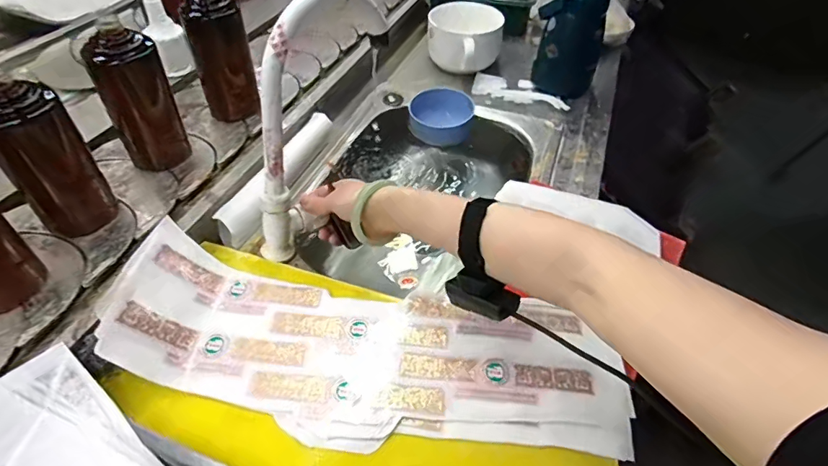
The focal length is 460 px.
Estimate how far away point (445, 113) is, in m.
0.766
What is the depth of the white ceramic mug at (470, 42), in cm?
89.6
